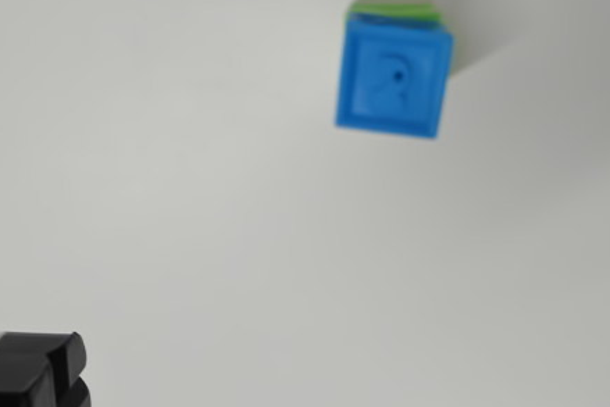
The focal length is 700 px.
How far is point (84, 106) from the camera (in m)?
0.462
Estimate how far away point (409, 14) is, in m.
0.399
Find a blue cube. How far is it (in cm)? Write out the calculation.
Position in the image: (395, 60)
Endpoints: (342, 69), (446, 81)
Span in pixels = √((446 − 342)² + (81 − 69)²) = 105 px
Actual span ≈ 5.2 cm
Depth = focal length × actual span / span in pixels = 700 × 5.2 / 105 = 34.7 cm
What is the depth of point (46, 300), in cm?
50.7
